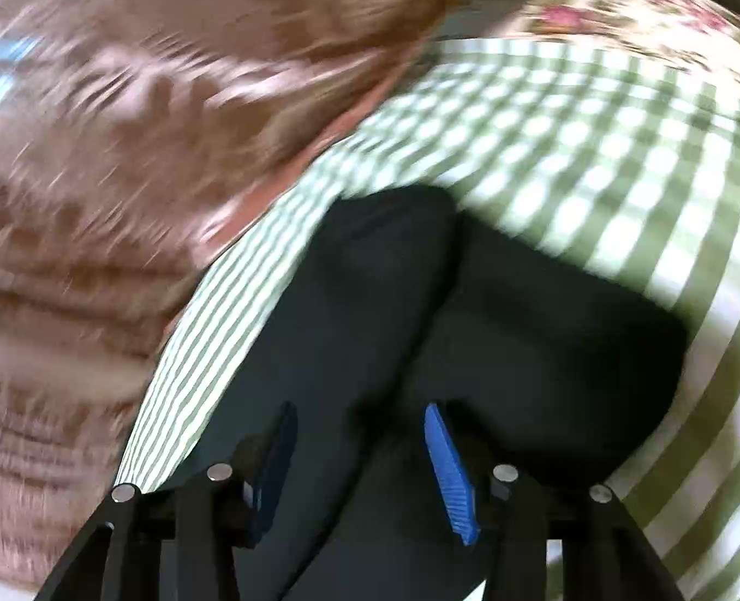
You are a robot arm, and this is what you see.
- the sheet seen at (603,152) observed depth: 0.117 meters
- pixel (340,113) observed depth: 0.307 meters
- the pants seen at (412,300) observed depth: 0.138 meters
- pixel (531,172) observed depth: 0.143 meters
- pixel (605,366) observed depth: 0.085 meters
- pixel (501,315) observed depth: 0.116 meters
